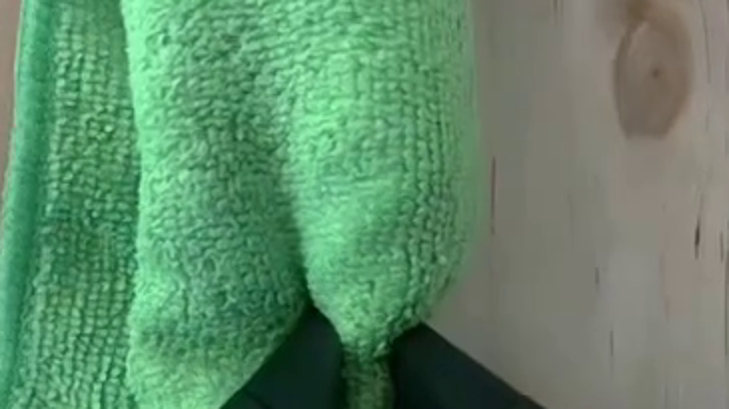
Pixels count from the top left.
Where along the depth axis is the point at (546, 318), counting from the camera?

0.118 m

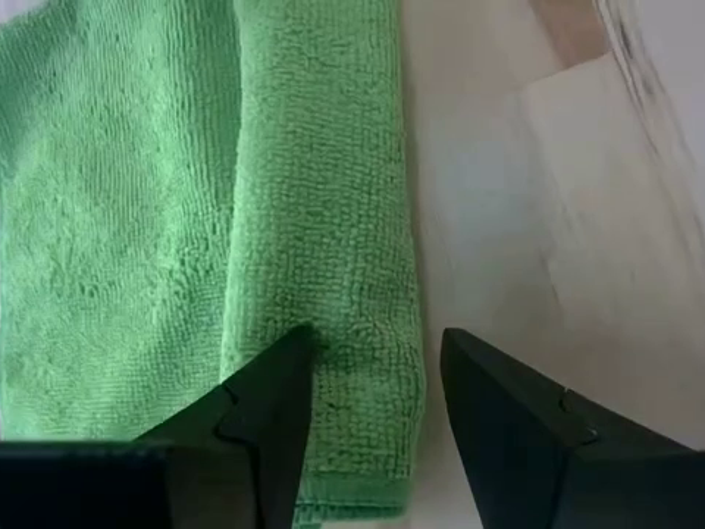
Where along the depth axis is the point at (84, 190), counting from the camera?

0.174 m

